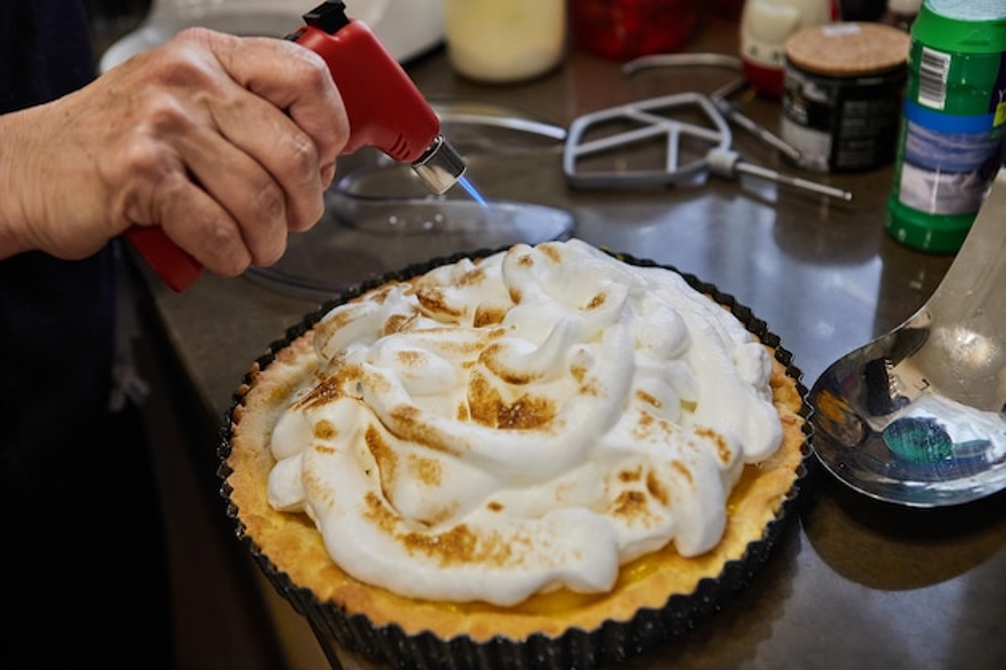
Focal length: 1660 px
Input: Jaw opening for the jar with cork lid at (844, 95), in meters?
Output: That'd be about 0.090 meters.
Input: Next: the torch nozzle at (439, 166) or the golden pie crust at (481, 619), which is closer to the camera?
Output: It's the golden pie crust.
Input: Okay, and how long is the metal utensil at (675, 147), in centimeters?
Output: Around 18.7 centimeters long.
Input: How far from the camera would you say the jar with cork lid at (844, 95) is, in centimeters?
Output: Roughly 98.0 centimeters from the viewpoint.
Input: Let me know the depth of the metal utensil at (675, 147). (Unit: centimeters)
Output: Approximately 105.8 centimeters.
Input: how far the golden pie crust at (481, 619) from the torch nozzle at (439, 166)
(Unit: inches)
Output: Close to 9.4 inches.
